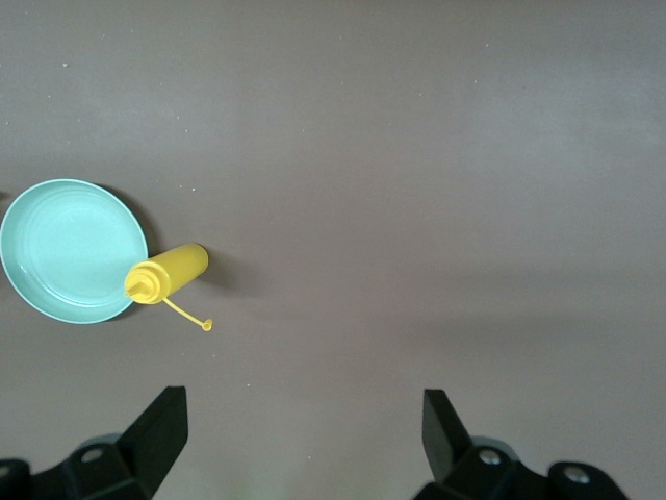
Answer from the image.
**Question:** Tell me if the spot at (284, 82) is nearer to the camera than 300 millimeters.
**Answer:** No.

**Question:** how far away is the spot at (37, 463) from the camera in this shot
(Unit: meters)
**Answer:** Around 0.624 meters.

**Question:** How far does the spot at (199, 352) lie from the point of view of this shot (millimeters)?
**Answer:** Around 590 millimeters.

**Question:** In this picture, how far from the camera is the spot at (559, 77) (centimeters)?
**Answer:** Around 52.0 centimeters.

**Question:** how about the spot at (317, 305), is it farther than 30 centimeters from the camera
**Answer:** Yes.

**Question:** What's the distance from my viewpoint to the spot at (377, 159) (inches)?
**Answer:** Around 21.2 inches.

